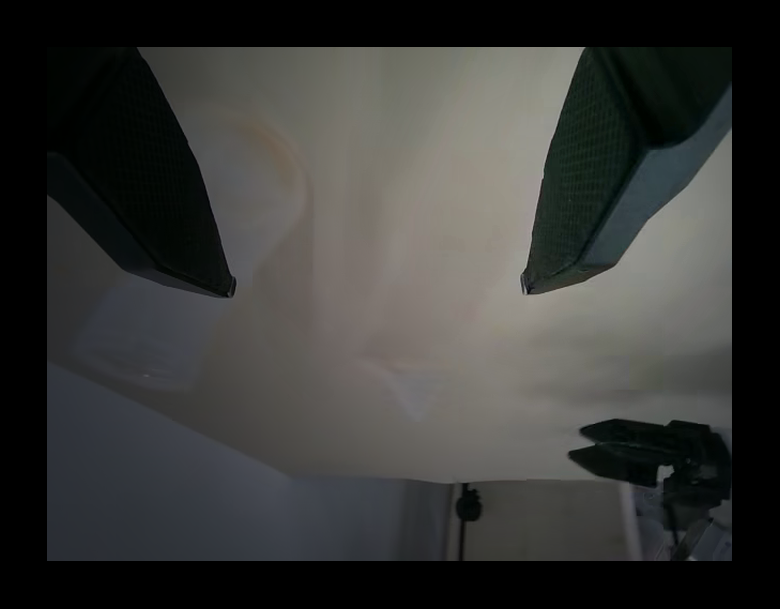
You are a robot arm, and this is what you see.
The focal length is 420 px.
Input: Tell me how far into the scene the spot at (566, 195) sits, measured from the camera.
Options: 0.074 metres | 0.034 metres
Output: 0.074 metres
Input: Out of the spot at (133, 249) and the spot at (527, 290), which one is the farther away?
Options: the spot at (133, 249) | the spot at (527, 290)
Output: the spot at (527, 290)
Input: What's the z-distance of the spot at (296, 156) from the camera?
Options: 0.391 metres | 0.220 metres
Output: 0.220 metres
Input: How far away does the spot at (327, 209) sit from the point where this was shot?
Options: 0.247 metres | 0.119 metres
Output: 0.247 metres
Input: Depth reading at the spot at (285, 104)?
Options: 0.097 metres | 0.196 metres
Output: 0.196 metres
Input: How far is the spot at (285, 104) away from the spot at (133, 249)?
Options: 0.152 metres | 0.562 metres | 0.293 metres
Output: 0.152 metres
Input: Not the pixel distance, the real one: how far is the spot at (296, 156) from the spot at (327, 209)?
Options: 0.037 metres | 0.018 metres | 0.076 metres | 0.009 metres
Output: 0.037 metres
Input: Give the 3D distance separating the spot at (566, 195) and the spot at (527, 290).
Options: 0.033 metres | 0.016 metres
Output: 0.033 metres
